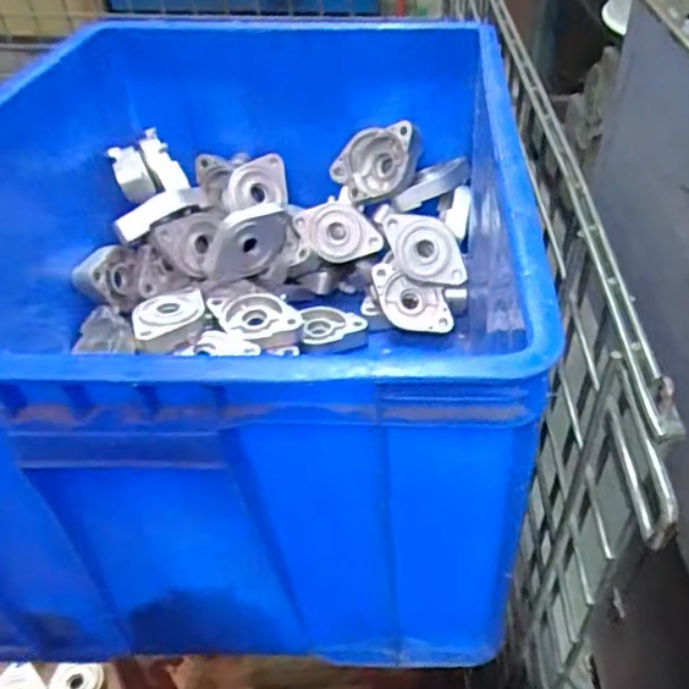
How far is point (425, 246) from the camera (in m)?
0.70
